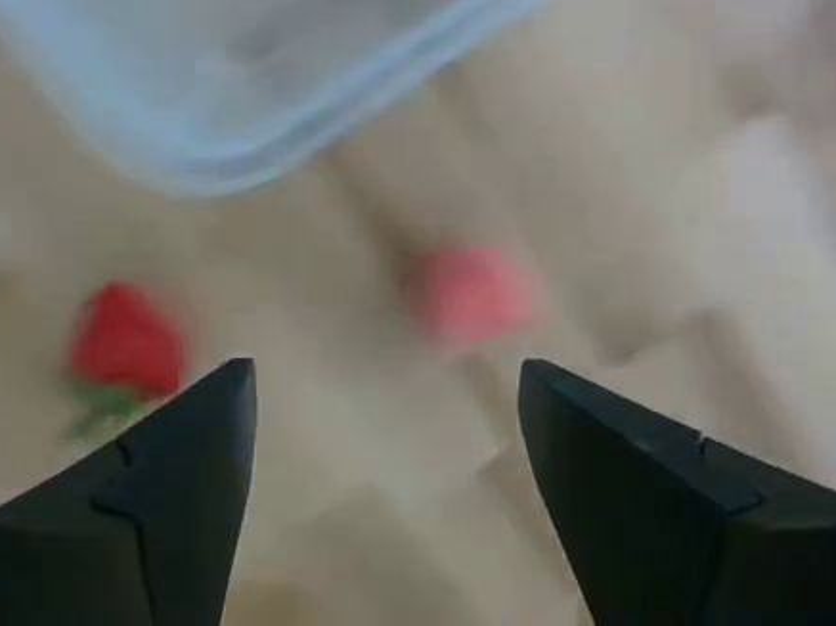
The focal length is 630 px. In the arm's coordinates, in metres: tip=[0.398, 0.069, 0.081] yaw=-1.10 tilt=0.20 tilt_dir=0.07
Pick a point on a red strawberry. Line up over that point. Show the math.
Red strawberry: pixel (127, 343)
Where the gripper would land: (357, 293)
Error right in the picture ≈ -0.064 m
Error up in the picture ≈ -0.008 m
Picture right, in the arm's axes = (cos(yaw), sin(yaw)) = (cos(-1.10), sin(-1.10)) = (0.454, -0.891)
Picture up, in the arm's axes = (-sin(yaw), cos(yaw)) = (0.891, 0.454)
Move = error right × picture right + error up × picture up = -0.064 × (0.454, -0.891) + (-0.008) × (0.891, 0.454) = (-0.036, 0.053) m
New position = tip + move = (0.398, 0.069) + (-0.036, 0.053) = (0.362, 0.122) m
Length of the move = √((-0.036)² + 0.053²) = 0.064 m
Lined up before the move (within 0.02 m)? 0.064 ≥ 0.02, so no
